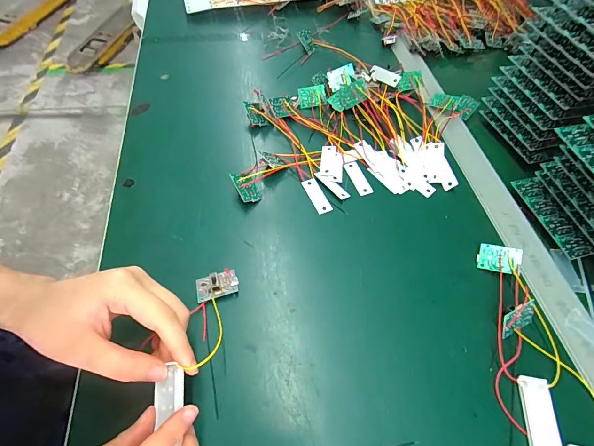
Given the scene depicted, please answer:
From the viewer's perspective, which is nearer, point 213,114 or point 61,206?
point 213,114

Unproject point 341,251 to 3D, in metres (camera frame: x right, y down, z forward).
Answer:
(0.045, 0.029, 0.326)

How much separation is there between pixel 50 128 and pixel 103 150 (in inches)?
12.30

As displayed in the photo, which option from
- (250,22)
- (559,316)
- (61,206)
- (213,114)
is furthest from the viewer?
(61,206)

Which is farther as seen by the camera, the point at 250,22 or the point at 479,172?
the point at 250,22

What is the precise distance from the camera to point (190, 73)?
1.602 ft

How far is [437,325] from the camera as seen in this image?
0.942 feet

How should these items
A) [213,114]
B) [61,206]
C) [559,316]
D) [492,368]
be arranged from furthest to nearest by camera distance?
[61,206], [213,114], [559,316], [492,368]

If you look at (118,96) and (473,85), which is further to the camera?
(118,96)

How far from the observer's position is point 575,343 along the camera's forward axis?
0.28 meters

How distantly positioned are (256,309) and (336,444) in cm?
11.8

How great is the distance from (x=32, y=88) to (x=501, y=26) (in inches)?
81.29

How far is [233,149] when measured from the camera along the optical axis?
412mm

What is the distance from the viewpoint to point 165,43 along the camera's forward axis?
1.705ft

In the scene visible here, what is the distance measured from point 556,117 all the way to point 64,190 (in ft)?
5.03

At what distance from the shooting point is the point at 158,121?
433 millimetres

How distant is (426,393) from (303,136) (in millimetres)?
302

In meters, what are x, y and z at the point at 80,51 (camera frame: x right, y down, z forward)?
(-1.195, -0.945, 1.826)

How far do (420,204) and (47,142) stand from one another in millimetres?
1695

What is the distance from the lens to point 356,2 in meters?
0.58

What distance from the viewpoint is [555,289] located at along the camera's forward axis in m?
0.31

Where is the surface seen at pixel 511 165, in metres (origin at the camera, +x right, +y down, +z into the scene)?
(0.264, -0.071, 0.398)

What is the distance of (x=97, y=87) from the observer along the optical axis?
67.08 inches
